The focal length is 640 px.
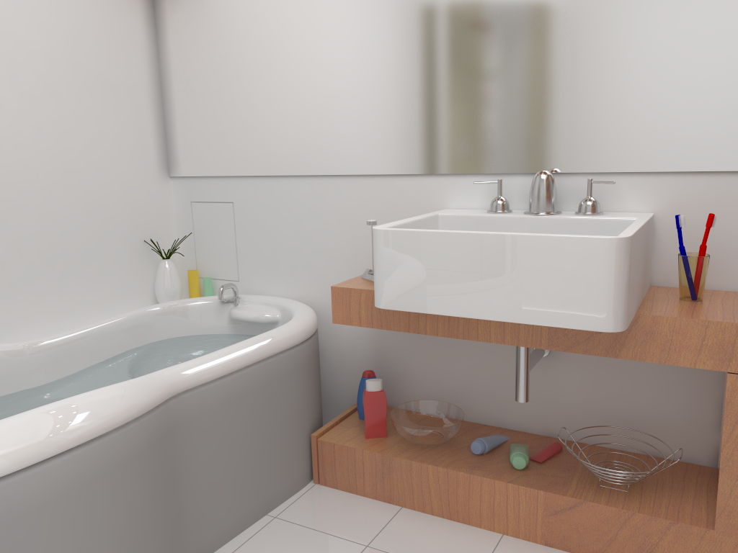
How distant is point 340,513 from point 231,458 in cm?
41

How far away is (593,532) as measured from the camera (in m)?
1.75

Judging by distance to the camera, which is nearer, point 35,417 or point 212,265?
point 35,417

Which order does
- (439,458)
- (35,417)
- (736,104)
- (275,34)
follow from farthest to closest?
(275,34) > (439,458) > (736,104) > (35,417)

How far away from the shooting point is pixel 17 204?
2182mm

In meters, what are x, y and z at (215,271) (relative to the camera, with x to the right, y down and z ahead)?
(-0.66, -0.02, 2.75)

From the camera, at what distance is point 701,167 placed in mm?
1770

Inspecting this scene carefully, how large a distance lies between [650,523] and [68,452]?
55.9 inches

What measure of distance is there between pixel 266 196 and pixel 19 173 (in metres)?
0.86

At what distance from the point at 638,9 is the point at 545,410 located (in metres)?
1.25

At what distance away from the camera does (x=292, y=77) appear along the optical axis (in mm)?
2364

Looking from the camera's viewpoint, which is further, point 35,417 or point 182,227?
point 182,227

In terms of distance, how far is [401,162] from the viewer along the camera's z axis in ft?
7.26

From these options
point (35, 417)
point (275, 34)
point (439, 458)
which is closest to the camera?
point (35, 417)

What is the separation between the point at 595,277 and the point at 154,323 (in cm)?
166

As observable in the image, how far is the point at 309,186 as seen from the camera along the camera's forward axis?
2429 mm

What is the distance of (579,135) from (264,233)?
1.27m

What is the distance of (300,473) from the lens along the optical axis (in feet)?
7.10

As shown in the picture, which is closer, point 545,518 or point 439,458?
point 545,518

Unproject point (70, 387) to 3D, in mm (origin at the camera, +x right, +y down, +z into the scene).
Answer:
(-932, 346, 1998)

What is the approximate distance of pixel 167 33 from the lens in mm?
2618

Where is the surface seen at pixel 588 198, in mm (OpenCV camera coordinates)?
(639, -228, 1860)

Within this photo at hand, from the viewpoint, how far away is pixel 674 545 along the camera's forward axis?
165cm
